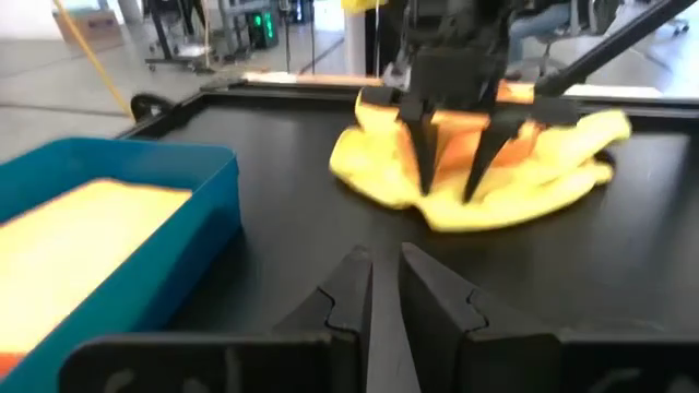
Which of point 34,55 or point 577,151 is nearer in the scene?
point 577,151

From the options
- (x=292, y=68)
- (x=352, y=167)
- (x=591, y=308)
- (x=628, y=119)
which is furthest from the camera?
(x=292, y=68)

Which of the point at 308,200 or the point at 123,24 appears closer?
the point at 308,200

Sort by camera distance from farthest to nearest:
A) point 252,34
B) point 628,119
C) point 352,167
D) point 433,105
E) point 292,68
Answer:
point 252,34 → point 292,68 → point 628,119 → point 352,167 → point 433,105

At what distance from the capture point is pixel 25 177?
0.986 feet

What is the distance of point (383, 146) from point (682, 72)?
12.737ft

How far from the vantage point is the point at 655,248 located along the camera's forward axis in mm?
274

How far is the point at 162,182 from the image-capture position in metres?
0.33

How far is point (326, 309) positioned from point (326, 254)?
0.22 metres

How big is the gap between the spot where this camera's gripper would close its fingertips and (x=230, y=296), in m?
0.18

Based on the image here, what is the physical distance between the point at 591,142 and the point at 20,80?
5.40 metres

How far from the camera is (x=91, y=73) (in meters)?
4.01

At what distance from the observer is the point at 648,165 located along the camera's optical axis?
0.38m

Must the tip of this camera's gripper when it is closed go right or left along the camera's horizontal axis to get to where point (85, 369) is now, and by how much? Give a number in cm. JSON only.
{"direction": "left", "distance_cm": 3.7}

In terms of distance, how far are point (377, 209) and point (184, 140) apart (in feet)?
1.01

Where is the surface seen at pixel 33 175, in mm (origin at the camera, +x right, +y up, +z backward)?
(-279, 22, -306)

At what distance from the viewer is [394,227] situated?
310 mm

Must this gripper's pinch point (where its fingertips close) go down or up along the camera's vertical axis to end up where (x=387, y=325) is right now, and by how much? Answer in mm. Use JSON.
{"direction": "down", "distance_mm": 62}

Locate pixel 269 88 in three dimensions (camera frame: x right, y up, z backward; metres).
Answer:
(-0.144, 0.193, -0.613)

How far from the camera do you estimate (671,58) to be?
3286mm

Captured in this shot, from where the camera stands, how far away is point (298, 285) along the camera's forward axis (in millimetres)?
260

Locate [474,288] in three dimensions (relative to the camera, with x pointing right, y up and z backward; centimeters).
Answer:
(2.6, -1.9, -7.5)

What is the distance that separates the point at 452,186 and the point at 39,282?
320mm

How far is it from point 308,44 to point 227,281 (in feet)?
15.86

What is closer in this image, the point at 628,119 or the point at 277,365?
the point at 277,365

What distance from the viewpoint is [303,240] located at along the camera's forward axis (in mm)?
300

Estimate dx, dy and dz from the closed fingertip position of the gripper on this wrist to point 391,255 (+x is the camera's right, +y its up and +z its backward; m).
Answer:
(0.021, -0.025, -0.171)
